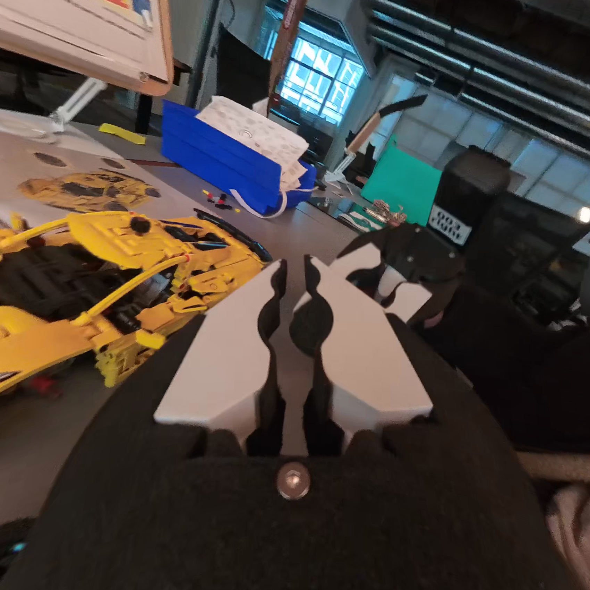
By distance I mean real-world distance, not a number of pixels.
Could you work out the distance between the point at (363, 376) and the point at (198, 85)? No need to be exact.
34 inches
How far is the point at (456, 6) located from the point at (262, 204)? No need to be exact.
229 inches
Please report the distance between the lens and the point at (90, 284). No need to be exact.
7 inches
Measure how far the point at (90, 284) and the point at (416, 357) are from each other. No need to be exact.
8 inches
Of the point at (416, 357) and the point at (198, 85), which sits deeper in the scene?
the point at (198, 85)
